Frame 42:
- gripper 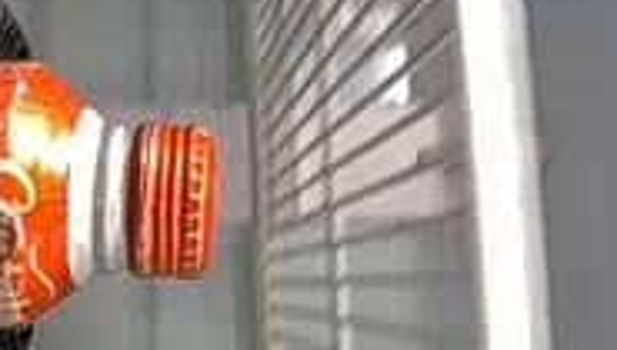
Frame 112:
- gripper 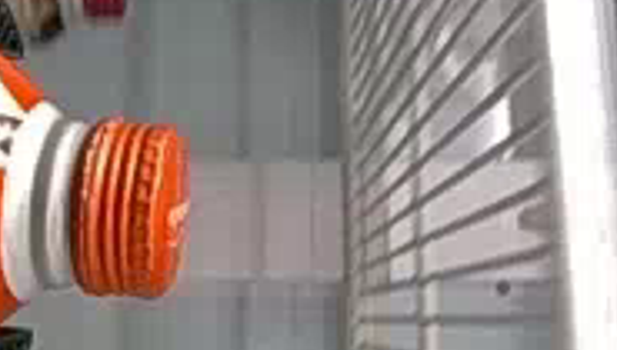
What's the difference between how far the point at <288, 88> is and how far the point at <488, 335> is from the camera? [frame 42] 25.3 centimeters.
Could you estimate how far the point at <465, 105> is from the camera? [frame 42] Maybe 18.2 centimeters.
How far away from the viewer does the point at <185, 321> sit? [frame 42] The depth is 49.7 centimeters.
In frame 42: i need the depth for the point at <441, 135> About 53.7 centimeters.
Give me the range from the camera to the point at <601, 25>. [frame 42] The point at <601, 25> sits about 45.9 centimeters away.
